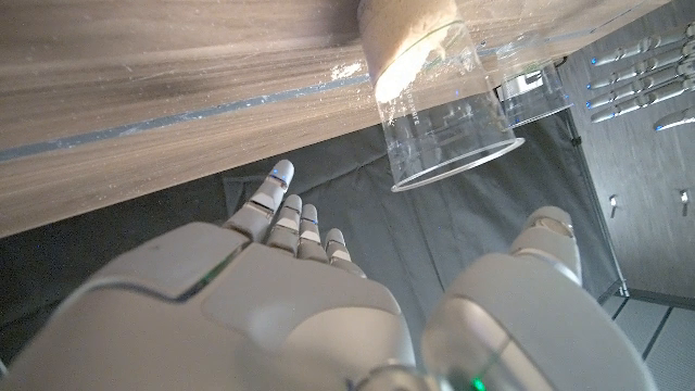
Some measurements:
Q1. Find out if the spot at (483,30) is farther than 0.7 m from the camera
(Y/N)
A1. N

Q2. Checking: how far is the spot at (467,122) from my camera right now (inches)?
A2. 5.9 in, roughly.

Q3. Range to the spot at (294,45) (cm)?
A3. About 18.2 cm.

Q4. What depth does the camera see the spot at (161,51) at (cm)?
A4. Its depth is about 14.1 cm.

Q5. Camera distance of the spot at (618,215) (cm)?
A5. Approximately 167.1 cm.

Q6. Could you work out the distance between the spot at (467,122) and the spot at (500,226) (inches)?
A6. About 29.3 in.

